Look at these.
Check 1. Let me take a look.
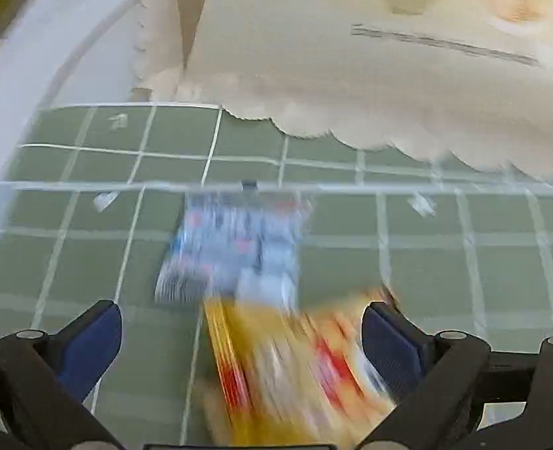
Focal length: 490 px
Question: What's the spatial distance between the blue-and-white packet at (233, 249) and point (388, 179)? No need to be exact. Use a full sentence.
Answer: The vector from the blue-and-white packet at (233, 249) to point (388, 179) has a length of 0.10 m.

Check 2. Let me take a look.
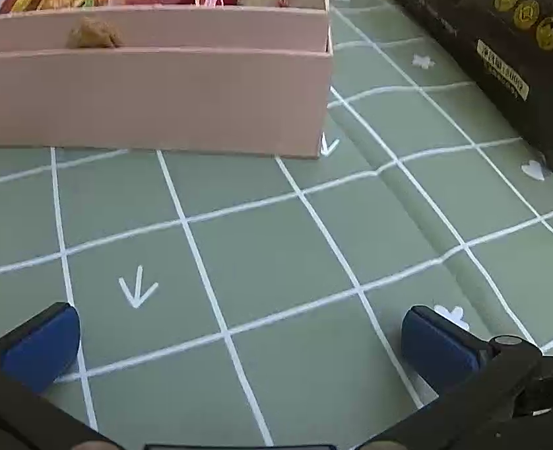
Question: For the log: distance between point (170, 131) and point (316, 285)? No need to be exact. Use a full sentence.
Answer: Taking depth into account, point (170, 131) and point (316, 285) are 0.08 m apart.

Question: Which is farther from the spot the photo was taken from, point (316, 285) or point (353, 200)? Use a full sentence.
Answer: Of the two, point (316, 285) and point (353, 200), the farther is point (353, 200).

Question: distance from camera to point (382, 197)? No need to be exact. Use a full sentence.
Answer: From the viewpoint of this photo, point (382, 197) is 0.19 m away.

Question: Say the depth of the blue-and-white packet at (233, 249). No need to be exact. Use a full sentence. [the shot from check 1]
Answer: From the lens, the blue-and-white packet at (233, 249) is about 0.26 m away.

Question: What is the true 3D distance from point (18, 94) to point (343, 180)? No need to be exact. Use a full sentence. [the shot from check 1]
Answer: The distance of point (18, 94) from point (343, 180) is about 0.27 m.

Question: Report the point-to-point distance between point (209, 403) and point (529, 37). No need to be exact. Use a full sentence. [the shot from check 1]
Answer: The estimated distance from point (529, 37) to point (209, 403) is 0.27 m.

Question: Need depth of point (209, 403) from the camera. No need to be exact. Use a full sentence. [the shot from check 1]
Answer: The range from the camera to point (209, 403) is 0.22 m.

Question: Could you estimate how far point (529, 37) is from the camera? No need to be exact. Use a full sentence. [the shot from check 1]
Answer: Point (529, 37) lies at roughly 0.26 m from the camera.

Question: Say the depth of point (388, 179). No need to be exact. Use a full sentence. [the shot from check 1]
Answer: Relative to the camera, point (388, 179) sits at a depth of 0.29 m.

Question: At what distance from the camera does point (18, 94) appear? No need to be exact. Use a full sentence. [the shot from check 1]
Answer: The camera sees point (18, 94) at a depth of 0.35 m.

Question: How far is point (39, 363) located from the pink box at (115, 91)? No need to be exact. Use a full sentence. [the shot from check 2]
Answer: The actual distance between point (39, 363) and the pink box at (115, 91) is close to 0.11 m.

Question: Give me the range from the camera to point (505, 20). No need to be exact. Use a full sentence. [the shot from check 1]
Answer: The distance from the camera to point (505, 20) comes out to 0.26 m.

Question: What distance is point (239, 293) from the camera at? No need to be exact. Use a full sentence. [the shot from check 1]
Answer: Point (239, 293) sits 0.25 m from the camera.

